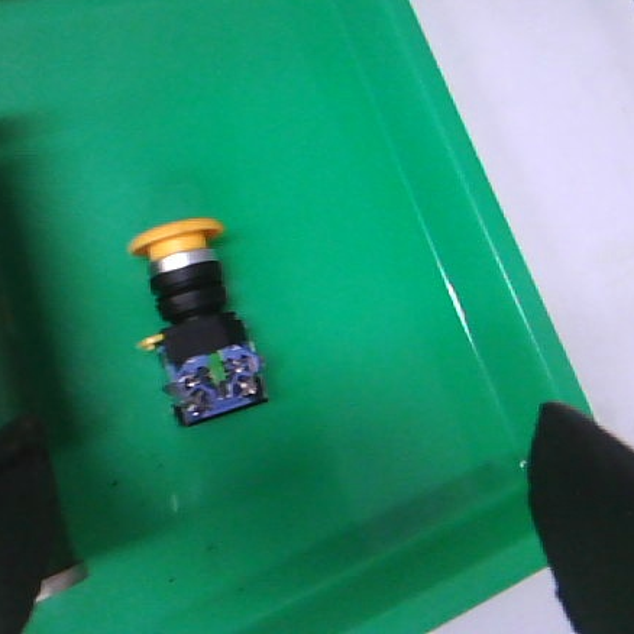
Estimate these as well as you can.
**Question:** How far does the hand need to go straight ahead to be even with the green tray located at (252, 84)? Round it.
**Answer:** About 10 inches.

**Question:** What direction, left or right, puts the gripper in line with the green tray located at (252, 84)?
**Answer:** Left.

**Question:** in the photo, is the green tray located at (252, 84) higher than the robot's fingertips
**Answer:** Yes.

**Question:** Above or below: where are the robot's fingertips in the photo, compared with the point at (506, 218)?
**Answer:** Below.

